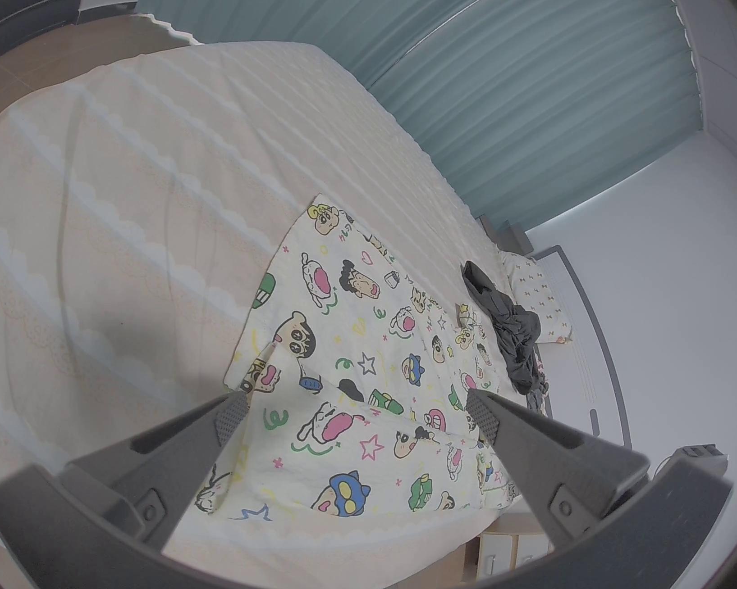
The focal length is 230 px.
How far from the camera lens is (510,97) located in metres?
0.956

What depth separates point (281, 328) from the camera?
0.624 ft

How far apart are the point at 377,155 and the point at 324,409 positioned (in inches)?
22.82

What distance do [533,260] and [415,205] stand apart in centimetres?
150.3

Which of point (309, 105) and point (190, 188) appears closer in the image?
point (190, 188)

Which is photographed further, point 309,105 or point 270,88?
point 309,105

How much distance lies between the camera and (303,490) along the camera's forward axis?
0.140 metres

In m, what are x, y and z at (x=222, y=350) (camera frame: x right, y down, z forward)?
(-0.104, 0.041, 0.148)

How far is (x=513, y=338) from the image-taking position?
26.71 inches

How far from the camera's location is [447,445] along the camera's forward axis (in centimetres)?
26.8

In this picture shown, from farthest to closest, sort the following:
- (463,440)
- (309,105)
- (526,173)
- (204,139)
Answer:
(526,173)
(309,105)
(463,440)
(204,139)

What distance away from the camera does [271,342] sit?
0.564ft

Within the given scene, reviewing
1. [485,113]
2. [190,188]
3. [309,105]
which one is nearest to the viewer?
[190,188]

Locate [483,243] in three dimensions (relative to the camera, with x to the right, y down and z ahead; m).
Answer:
(0.625, -0.270, 1.181)

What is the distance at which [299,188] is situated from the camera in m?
0.274

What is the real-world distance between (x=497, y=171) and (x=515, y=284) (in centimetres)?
78.2

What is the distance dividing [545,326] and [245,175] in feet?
5.222

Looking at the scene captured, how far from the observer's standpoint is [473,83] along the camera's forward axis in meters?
0.934

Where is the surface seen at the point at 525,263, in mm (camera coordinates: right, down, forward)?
(1097, -201, 1447)

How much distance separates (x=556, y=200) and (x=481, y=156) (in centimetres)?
82.6

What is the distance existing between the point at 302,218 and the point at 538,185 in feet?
6.365

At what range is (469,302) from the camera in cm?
59.3
